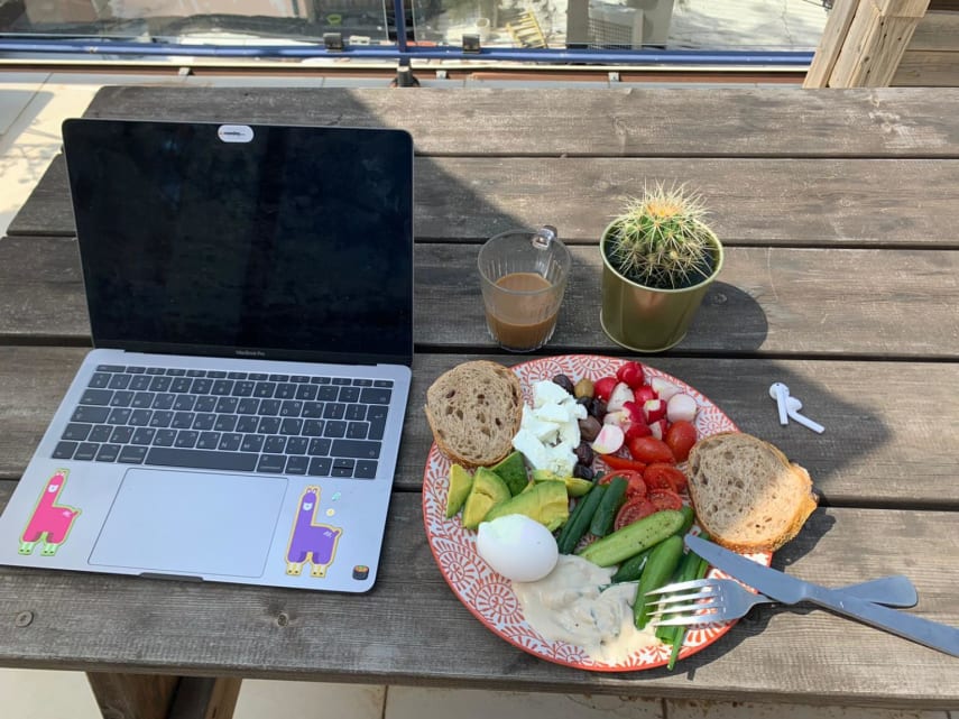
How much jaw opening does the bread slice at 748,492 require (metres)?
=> Around 0.086 m, I'd say.
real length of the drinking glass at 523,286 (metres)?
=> Probably 0.110 m.
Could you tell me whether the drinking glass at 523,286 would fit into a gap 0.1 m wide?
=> Yes.
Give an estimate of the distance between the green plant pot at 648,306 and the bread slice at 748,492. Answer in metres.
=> Just about 0.182 m.
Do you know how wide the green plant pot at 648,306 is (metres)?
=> About 0.117 m, judging by the image.
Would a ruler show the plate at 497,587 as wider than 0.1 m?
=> Yes.
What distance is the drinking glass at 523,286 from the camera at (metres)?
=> It's about 0.910 m away.
